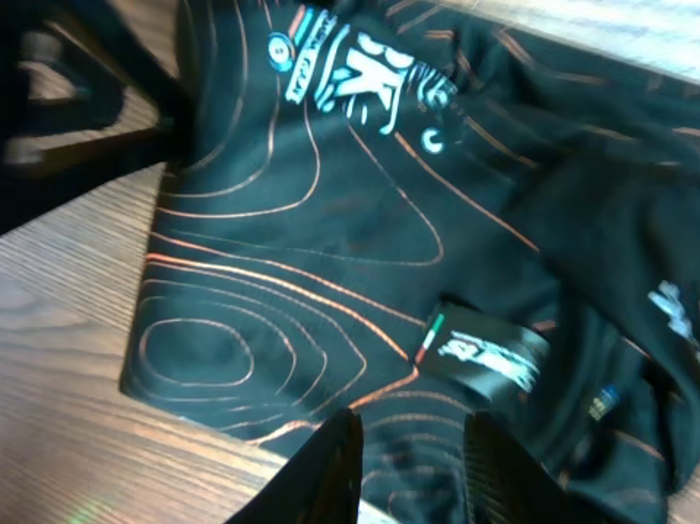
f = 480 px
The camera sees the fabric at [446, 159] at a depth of 16.9 centimeters.
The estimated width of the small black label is 2.9 centimeters.
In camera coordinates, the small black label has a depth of 17.8 centimeters.
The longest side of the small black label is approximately 4.3 centimeters.
